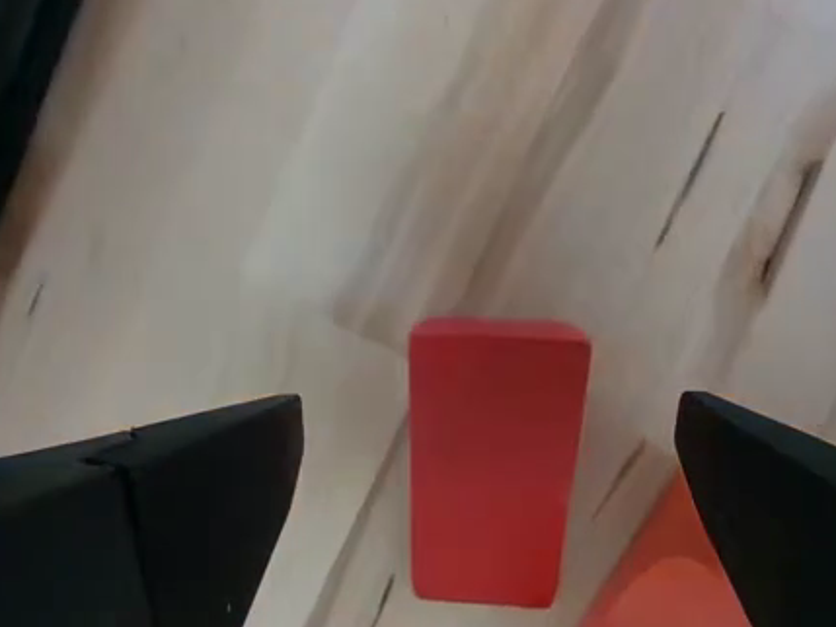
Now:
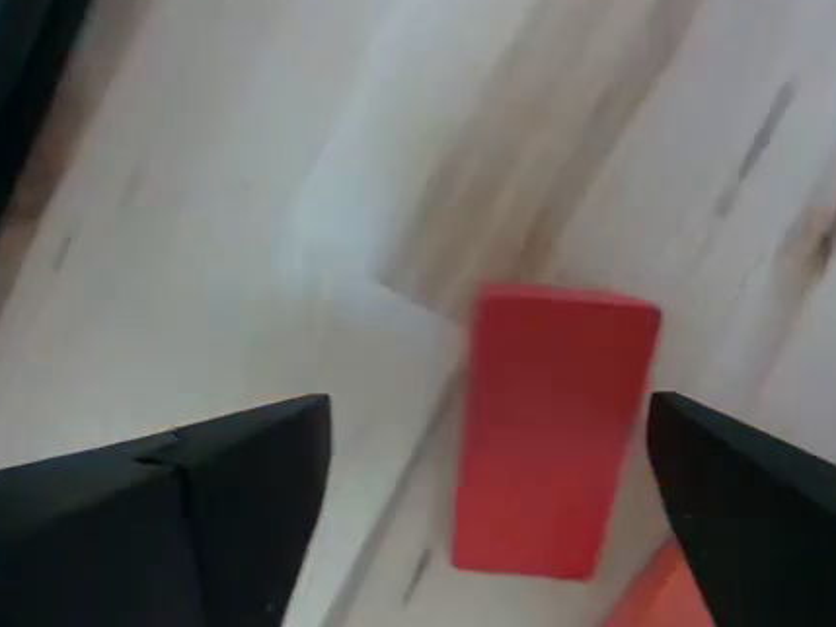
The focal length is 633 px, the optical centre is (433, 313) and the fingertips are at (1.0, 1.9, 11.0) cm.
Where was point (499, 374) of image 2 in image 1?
[440, 408]
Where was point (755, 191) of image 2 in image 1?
[691, 218]
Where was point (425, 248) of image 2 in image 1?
[375, 285]
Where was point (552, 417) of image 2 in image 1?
[493, 448]
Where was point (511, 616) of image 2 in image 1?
out of view
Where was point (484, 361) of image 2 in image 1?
[422, 396]
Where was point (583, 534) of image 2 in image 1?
[541, 560]
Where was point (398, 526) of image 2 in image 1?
[361, 555]
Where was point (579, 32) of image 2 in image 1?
[514, 71]
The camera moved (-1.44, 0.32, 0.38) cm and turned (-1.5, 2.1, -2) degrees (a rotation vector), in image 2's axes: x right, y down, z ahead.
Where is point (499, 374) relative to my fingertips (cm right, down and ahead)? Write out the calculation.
Match in image 1: (440, 408)
Lens distortion: small
Corrected for the turn = (440, 408) rotated by (1.5, -2.1, 2) degrees = (414, 391)
Shift in x = 414 − 499 = -85 px
Pixels from centre = 414 − 433 = -19 px
Depth = (focal length × move right − pixels from centre × move ahead) / shift = (633 × (-1.44) − (-19) × 0.38) / (-85) = (-911.52 − (-7.22)) / (-85) = -904.3 / (-85) = 10.6 cm
Right of the camera = (x − centre x) × depth / focal length = (499 − 433) × 10.6 / 633 = 1.1 cm
Down from the camera = (y − centre y) × depth / focal length = (374 − 313) × 10.6 / 633 = 1.0 cm
From the fingertips = (right, down, depth) − fingertips = (1.1, 1.0, 10.6) − (1.0, 1.9, 11.0) = (0.1, -0.9, -0.4) cm
Would the fingertips close on that exact spot? yes
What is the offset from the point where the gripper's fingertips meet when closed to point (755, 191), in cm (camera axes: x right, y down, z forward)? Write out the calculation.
Match in image 1: (691, 218)
Lens distortion: small
Corrected for the turn = (691, 218) rotated by (1.5, -2.1, 2) degrees = (669, 211)
Shift in x = 669 − 755 = -86 px
Pixels from centre = 669 − 433 = 236 px
Depth = (focal length × move right − pixels from centre × move ahead) / shift = (633 × (-1.44) − 236 × 0.38) / (-86) = (-911.52 − 89.68) / (-86) = -1001.2 / (-86) = 11.6 cm
Right of the camera = (x − centre x) × depth / focal length = (755 − 433) × 11.6 / 633 = 5.9 cm
Down from the camera = (y − centre y) × depth / focal length = (191 − 313) × 11.6 / 633 = -2.2 cm
From the fingertips = (right, down, depth) − fingertips = (5.9, -2.2, 11.6) − (1.0, 1.9, 11.0) = (4.9, -4.1, 0.6) cm
Would the fingertips close on that exact spot? no
